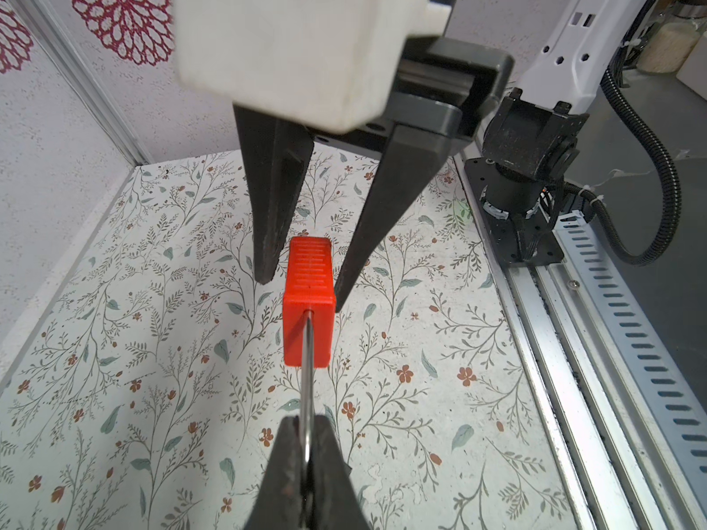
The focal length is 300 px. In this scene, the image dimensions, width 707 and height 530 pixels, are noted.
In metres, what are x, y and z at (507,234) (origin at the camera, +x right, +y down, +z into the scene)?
(0.200, -0.038, 0.436)

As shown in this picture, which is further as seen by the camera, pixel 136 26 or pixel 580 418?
pixel 136 26

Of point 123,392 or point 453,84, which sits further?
point 123,392

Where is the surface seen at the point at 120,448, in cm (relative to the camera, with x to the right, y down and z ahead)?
(-28.0, 20.9, 31.7)

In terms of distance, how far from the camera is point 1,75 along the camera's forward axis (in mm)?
416

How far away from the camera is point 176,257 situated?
0.48 m

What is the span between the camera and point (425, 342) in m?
0.37

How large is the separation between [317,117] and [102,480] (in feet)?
1.50

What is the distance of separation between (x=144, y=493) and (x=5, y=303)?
1.368 feet

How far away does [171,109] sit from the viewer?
0.63 meters

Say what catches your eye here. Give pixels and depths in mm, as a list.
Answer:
- bare steel shaft [306,367]: 98 mm
- key [309,303]: 109 mm

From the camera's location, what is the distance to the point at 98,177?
599 millimetres

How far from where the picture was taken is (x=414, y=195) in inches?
4.38

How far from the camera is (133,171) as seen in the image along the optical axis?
0.65 metres

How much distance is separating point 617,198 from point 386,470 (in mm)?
446

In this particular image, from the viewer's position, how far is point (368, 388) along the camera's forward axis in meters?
0.34

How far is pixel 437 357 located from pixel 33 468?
51.0 cm
